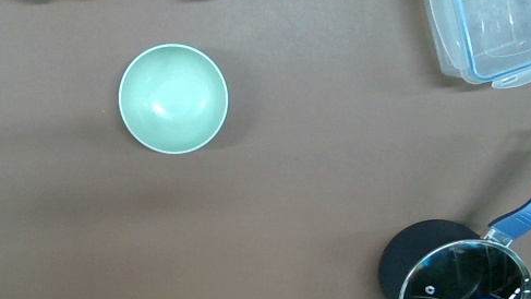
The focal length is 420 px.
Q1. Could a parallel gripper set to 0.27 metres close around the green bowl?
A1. yes

